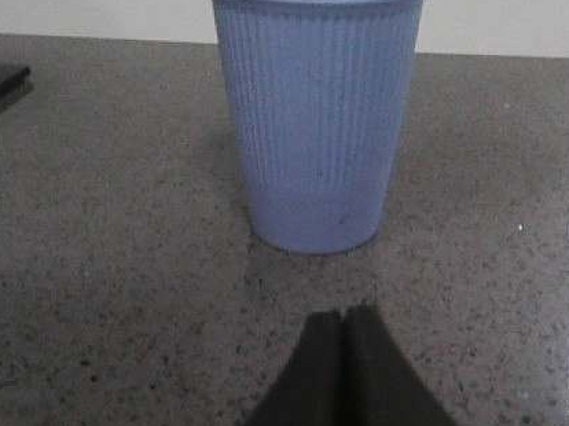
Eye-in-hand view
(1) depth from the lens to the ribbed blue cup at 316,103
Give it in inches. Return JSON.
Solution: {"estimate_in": 9.2}
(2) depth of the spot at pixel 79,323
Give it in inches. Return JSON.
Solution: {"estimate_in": 9.6}
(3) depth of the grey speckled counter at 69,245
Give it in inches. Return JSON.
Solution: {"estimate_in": 11.3}
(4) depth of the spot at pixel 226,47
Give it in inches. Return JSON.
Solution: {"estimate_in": 9.4}
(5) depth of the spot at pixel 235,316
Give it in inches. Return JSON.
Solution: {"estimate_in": 9.6}
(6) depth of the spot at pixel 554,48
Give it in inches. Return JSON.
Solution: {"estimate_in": 20.3}
